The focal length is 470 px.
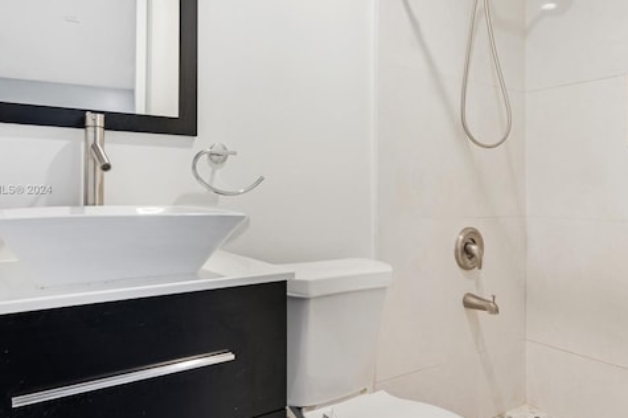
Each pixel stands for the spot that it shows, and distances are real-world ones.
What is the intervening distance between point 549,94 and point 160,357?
1.94 m

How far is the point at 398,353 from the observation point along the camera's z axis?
67.8 inches

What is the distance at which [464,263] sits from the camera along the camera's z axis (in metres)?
1.90

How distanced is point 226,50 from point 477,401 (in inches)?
65.7

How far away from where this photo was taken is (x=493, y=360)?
2040 millimetres

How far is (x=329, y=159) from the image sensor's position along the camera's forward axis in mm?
1571

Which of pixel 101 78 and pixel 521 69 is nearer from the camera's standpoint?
pixel 101 78

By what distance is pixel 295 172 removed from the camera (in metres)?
1.50

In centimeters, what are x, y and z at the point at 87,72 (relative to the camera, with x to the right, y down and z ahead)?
(-56, -34, 116)

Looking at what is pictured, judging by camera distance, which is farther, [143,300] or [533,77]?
[533,77]

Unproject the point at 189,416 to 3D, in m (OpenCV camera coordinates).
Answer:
(-0.22, 0.37, 0.87)

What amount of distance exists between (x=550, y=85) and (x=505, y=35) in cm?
29

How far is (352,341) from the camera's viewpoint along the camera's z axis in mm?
1310

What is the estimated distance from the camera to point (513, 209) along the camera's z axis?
2.11 meters

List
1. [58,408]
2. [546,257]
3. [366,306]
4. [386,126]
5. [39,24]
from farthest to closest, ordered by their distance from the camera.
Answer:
[546,257] > [386,126] > [366,306] > [39,24] > [58,408]

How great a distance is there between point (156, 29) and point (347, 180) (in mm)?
753

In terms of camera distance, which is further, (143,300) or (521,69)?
(521,69)

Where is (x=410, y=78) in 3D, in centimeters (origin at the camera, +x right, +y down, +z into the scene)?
(35, -48, 173)

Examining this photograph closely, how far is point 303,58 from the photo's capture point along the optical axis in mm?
1502

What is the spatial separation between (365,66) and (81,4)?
0.91 m

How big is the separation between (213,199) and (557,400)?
67.8 inches

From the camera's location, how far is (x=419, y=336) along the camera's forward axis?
5.86 ft

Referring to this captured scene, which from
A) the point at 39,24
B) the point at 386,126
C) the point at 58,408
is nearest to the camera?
the point at 58,408
